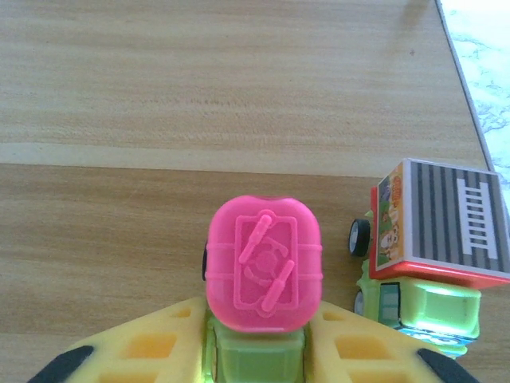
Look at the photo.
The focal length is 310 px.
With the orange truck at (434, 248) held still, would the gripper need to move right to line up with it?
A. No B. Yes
B.
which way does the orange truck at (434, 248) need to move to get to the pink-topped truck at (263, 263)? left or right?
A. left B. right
A.
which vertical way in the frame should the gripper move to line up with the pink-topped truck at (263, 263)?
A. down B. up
B.
